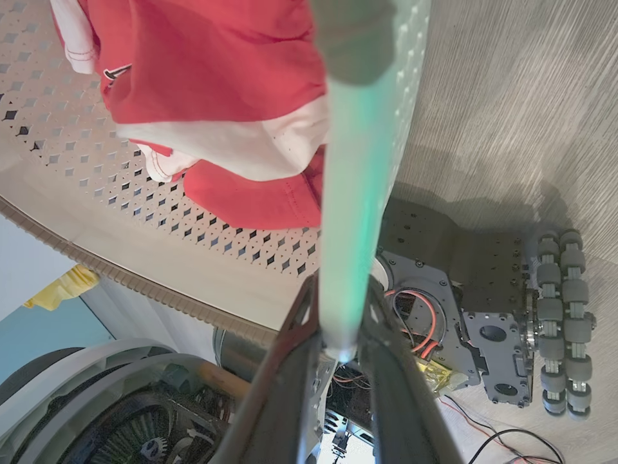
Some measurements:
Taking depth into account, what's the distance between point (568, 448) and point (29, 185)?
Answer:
roughly 0.922m
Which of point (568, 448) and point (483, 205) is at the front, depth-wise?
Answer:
point (483, 205)
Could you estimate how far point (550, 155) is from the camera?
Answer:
roughly 0.313m
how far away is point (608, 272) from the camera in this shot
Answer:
roughly 0.349m
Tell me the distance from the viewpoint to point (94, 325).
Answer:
roughly 1.988m
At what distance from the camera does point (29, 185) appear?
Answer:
roughly 0.238m
